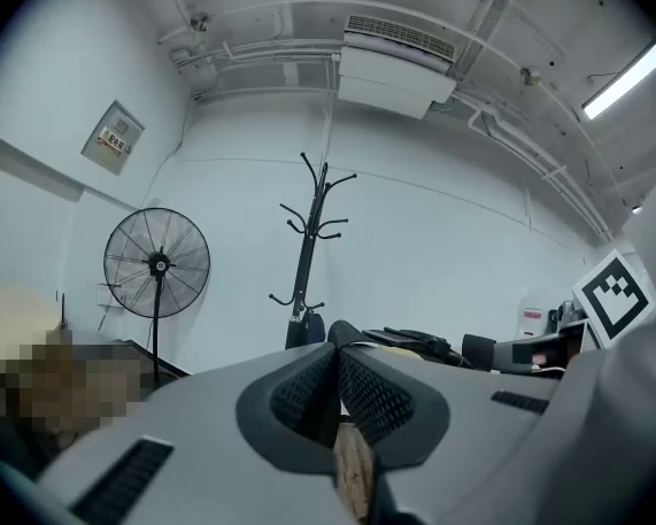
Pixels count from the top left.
I'd like the distance from the camera to the surface at (211, 318). Reply in plain English. The surface at (211, 318) sits about 131cm away.
Where in the image do you see a coat rack, and how far from the camera (in centimetres)? If it isn't there, say "n/a". (310, 242), 80cm
Camera distance of the surface at (282, 214)? Reply in plain English. Its depth is about 142cm.
